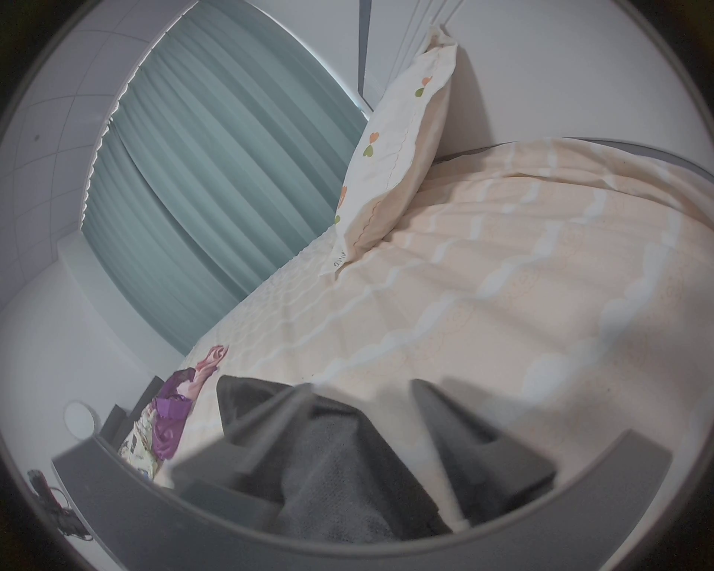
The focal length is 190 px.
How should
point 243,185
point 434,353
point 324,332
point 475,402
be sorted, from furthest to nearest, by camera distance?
point 243,185 → point 324,332 → point 434,353 → point 475,402

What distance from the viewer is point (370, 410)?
0.343 ft

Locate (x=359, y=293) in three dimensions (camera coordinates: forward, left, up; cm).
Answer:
(22.1, -0.4, -0.9)

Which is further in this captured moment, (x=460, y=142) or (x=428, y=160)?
(x=460, y=142)

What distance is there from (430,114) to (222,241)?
1.571 m

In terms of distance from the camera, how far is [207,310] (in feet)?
5.171

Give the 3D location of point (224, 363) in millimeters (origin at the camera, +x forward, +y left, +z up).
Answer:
(376, 307, -181)

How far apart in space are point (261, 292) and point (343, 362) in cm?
75.1

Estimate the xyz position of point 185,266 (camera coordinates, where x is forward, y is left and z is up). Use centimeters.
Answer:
(134.0, 148.7, 16.6)

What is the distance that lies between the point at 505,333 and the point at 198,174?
5.721 feet

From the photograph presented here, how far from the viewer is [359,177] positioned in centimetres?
29.4

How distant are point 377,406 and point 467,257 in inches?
5.44

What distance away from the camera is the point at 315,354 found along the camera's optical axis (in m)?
0.186

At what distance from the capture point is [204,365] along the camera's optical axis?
1.309 feet

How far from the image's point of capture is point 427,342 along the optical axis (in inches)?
4.66

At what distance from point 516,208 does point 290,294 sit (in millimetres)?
413

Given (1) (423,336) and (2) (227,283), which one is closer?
(1) (423,336)

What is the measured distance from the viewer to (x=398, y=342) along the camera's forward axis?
0.440ft

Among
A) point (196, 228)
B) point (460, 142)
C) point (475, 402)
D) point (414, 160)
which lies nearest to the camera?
point (475, 402)

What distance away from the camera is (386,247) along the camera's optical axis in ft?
0.900

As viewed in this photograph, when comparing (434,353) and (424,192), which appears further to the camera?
(424,192)

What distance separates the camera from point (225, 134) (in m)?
0.918

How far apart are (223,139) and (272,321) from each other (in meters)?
1.396
